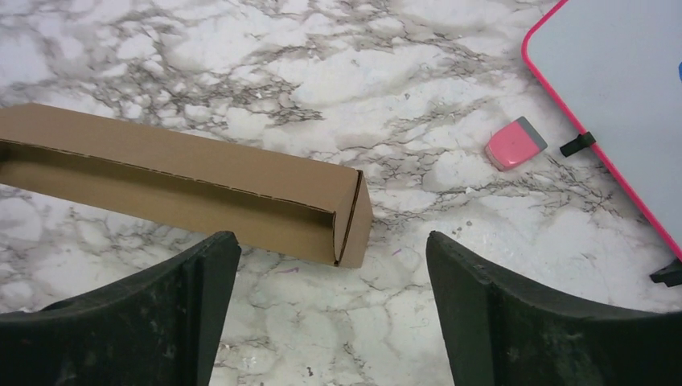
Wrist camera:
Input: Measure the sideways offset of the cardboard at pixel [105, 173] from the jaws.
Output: left 16.1 centimetres
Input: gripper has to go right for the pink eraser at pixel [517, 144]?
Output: yep
